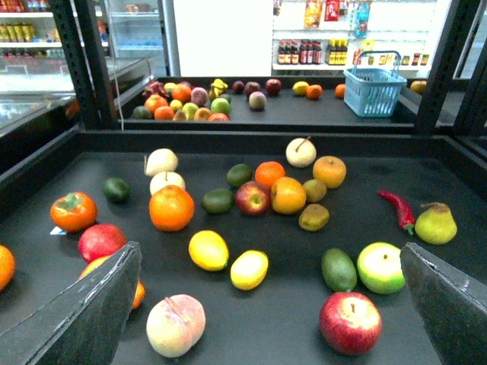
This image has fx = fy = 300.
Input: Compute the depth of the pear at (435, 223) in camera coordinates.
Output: approx. 23.9 inches
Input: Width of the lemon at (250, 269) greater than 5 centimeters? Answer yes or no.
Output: yes
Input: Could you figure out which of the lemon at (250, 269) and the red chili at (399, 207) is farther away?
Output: the red chili
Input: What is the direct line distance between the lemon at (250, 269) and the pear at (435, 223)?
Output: approx. 15.5 inches
